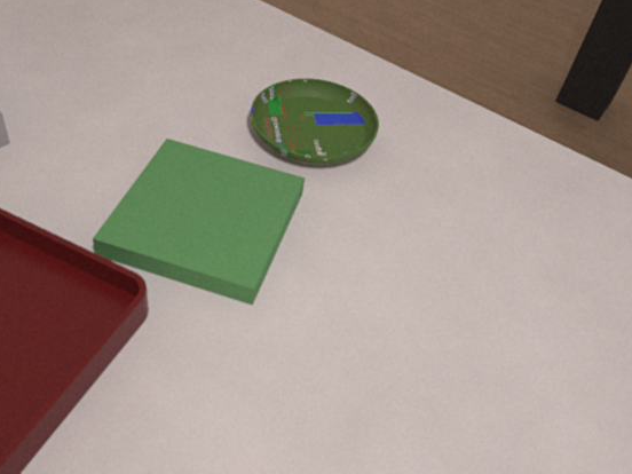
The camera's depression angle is 47 degrees.
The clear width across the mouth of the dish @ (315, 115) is 2.4 inches.
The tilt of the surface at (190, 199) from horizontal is 0 degrees.
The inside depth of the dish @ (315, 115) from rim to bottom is 0.3 inches.
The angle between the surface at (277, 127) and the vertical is 90 degrees.
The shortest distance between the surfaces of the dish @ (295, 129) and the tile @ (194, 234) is 0.5 inches.
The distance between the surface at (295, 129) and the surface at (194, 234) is 3.5 inches.
